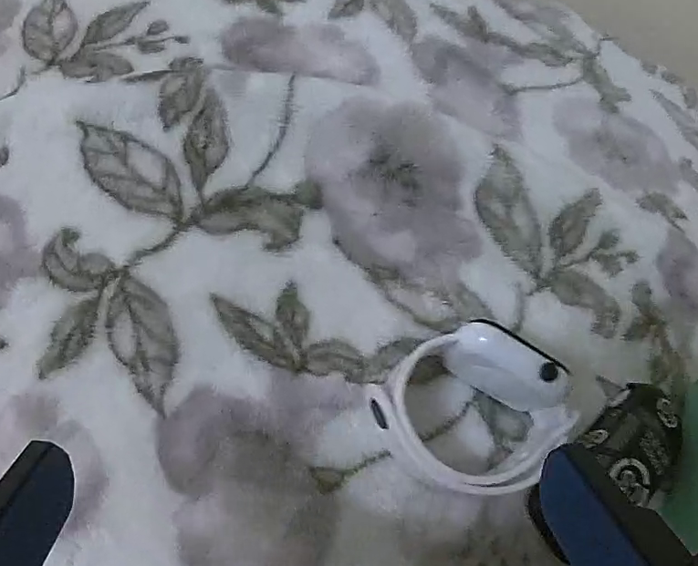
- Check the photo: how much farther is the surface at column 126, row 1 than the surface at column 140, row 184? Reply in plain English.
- 0.036 m, approximately.
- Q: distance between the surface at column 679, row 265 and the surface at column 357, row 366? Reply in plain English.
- Just about 0.162 m.
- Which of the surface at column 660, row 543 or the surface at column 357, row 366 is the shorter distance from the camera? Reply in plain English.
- The closer one is the surface at column 660, row 543.
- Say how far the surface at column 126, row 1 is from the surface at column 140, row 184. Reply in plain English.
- About 0.105 m, straight-line.
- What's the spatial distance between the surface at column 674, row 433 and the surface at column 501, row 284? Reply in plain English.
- Estimated: 0.087 m.
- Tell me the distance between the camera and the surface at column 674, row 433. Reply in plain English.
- About 0.175 m.
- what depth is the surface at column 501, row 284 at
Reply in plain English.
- 0.198 m or so.
